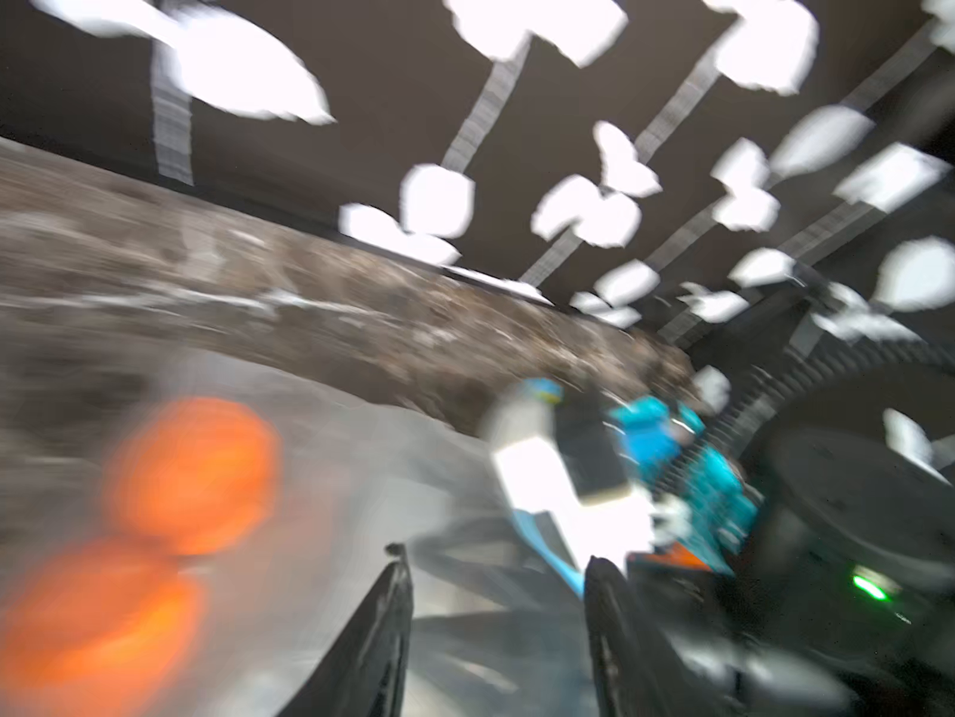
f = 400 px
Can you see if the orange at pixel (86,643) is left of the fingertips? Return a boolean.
True
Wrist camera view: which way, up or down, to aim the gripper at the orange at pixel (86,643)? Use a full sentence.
In this camera frame, the fingers aim at the orange at pixel (86,643) once they move down.
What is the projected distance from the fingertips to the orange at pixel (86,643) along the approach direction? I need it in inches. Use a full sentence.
The gripper's remaining advance to be level with the orange at pixel (86,643) is 2.1 inches.
